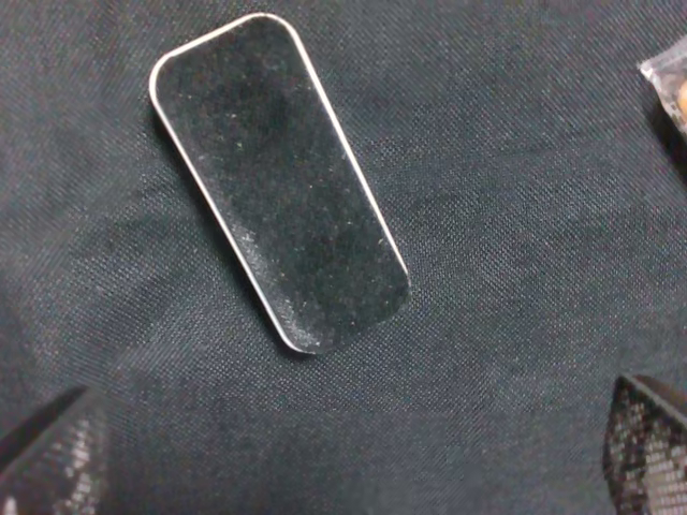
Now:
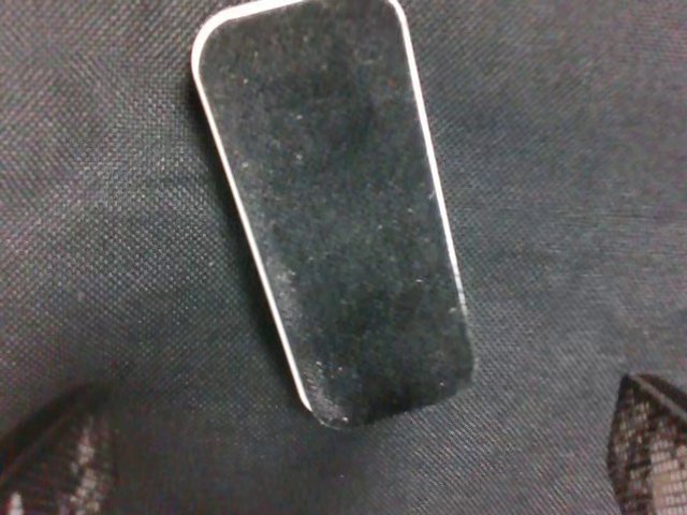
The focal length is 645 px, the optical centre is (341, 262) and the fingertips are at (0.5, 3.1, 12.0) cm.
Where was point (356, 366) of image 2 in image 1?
[317, 298]
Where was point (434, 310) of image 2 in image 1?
[366, 244]
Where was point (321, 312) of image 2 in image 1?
[281, 260]
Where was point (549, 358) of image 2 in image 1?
[475, 278]
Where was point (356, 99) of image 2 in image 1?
[272, 95]
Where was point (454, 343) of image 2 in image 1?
[388, 268]
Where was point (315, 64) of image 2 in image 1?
[236, 76]
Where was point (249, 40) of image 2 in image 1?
[186, 68]
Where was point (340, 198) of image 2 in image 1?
[276, 170]
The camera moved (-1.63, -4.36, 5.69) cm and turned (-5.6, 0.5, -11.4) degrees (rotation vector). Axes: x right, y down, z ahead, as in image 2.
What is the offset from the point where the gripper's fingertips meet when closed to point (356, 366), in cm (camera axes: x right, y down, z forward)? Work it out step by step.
In image 1: (317, 298)
Lens distortion: small
With the camera's turn undone = (317, 298) rotated by (5.6, -0.5, 11.4) degrees = (311, 229)
Shift in y = 229 - 366 = -137 px
Pixels from centre = 229 - 262 = -33 px
Depth = (focal length * move down - pixels from centre * move ahead) / shift = (645 * (-4.36) - (-33) * 5.69) / (-137) = (-2812.2 - (-187.77)) / (-137) = -2624.43 / (-137) = 19.2 cm
Right of the camera = (x - centre x) * depth / focal length = (356 - 341) * 19.2 / 645 = 0.4 cm
Down from the camera = (y - centre y) * depth / focal length = (366 - 262) * 19.2 / 645 = 3.1 cm
From the fingertips = (right, down, depth) - fingertips = (0.4, 3.1, 19.2) - (0.5, 3.1, 12.0) = (-0.1, 0.0, 7.2) cm
If I closed now, would that point be between the fingertips? no
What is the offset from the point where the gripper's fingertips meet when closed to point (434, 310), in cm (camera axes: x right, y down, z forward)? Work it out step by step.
In image 1: (366, 244)
Lens distortion: small
With the camera's turn undone = (366, 244) rotated by (5.6, -0.5, 11.4) degrees = (370, 186)
Shift in y = 186 - 310 = -124 px
Pixels from centre = 186 - 262 = -76 px
Depth = (focal length * move down - pixels from centre * move ahead) / shift = (645 * (-4.36) - (-76) * 5.69) / (-124) = (-2812.2 - (-432.44)) / (-124) = -2379.76 / (-124) = 19.2 cm
Right of the camera = (x - centre x) * depth / focal length = (434 - 341) * 19.2 / 645 = 2.8 cm
Down from the camera = (y - centre y) * depth / focal length = (310 - 262) * 19.2 / 645 = 1.4 cm
From the fingertips = (right, down, depth) - fingertips = (2.8, 1.4, 19.2) - (0.5, 3.1, 12.0) = (2.3, -1.7, 7.2) cm
If I closed now, would that point be between the fingertips? no
